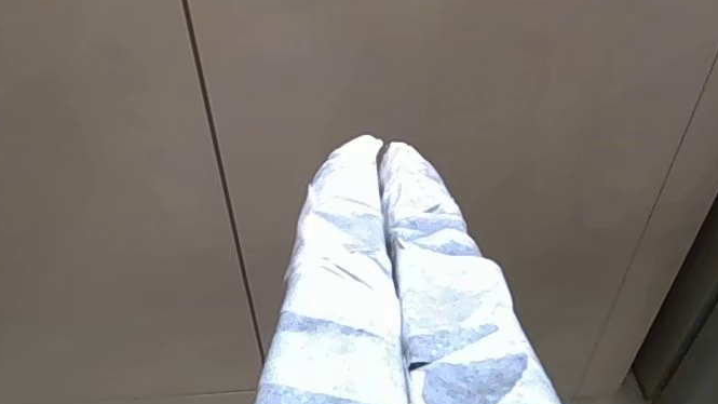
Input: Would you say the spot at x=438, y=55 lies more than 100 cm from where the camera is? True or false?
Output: False
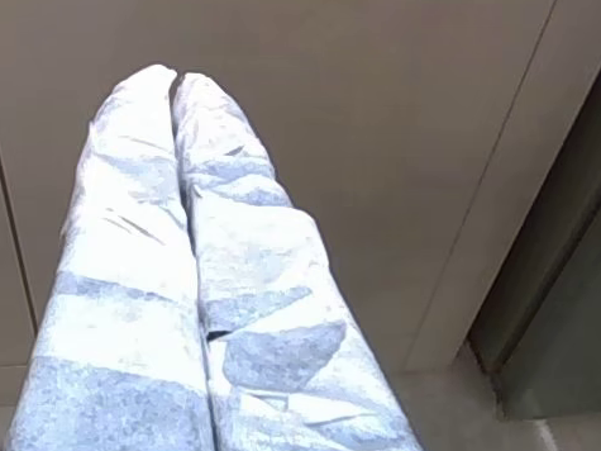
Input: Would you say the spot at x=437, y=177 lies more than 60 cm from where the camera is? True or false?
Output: True
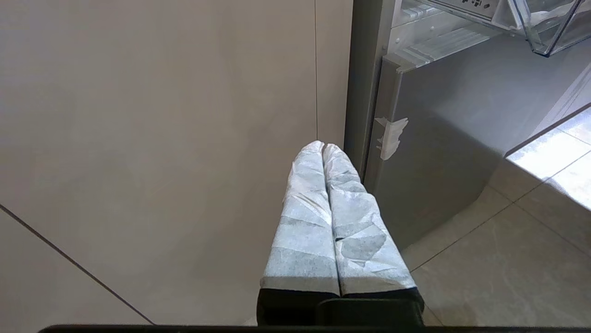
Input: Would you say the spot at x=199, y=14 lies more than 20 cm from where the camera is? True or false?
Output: True
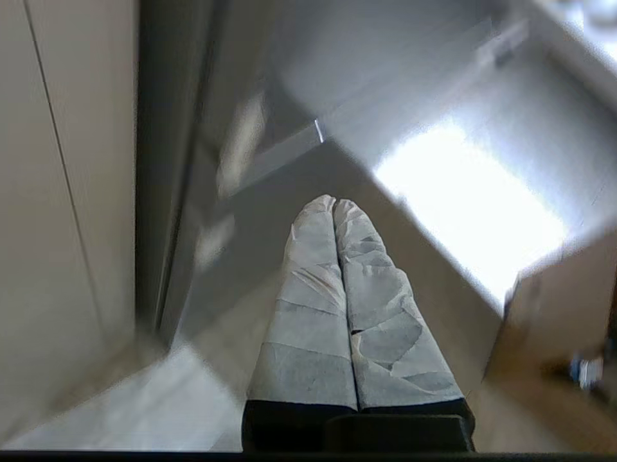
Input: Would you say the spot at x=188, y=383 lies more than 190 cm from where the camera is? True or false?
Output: False
